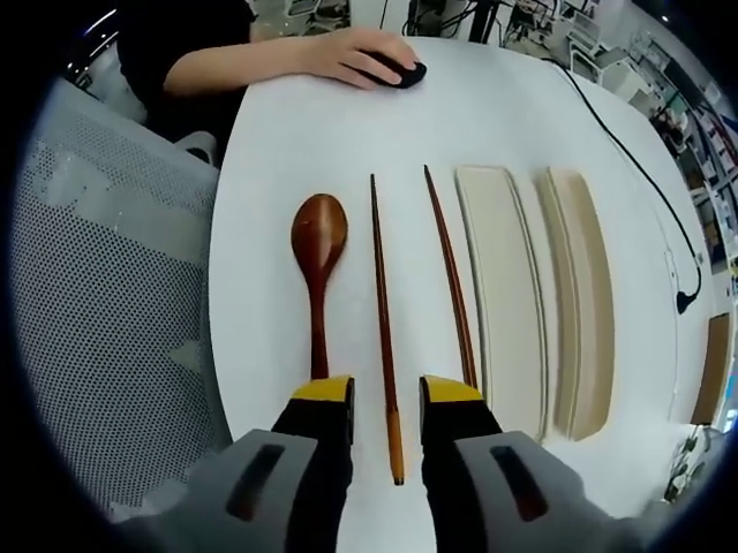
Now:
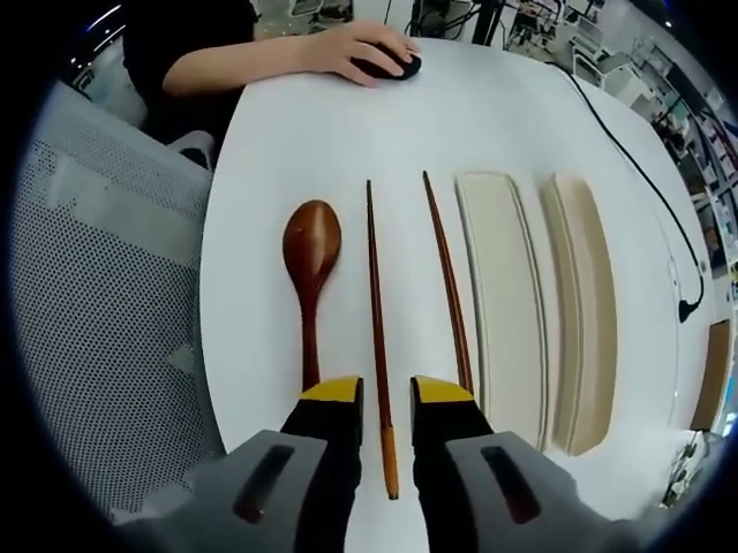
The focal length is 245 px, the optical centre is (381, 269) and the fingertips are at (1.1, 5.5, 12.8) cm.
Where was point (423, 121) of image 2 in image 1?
[423, 120]
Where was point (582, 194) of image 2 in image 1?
[578, 186]
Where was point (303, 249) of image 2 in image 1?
[311, 240]
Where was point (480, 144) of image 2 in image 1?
[478, 139]
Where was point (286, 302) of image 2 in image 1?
[294, 293]
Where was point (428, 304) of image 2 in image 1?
[430, 294]
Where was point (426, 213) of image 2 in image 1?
[427, 204]
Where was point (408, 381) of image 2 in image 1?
[417, 379]
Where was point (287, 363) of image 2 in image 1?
[296, 353]
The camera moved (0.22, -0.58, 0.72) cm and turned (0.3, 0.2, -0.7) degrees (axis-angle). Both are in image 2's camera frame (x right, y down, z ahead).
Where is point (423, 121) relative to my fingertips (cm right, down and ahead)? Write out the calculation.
In image 1: (423, 120)
Lens distortion: too large to triangulate
Depth ≈ 19.7 cm
Right of the camera ≈ 4.0 cm
Down from the camera ≈ -14.0 cm
From the fingertips = (right, down, depth) - fingertips = (4.0, -14.0, 19.7) - (1.1, 5.5, 12.8) = (2.9, -19.5, 6.9) cm
Between the fingers? no
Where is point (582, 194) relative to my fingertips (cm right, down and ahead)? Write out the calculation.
In image 1: (578, 186)
Lens distortion: too large to triangulate
Depth ≈ 15.9 cm
Right of the camera ≈ 18.5 cm
Down from the camera ≈ -7.0 cm
From the fingertips = (right, down, depth) - fingertips = (18.5, -7.0, 15.9) - (1.1, 5.5, 12.8) = (17.4, -12.5, 3.1) cm
Between the fingers? no
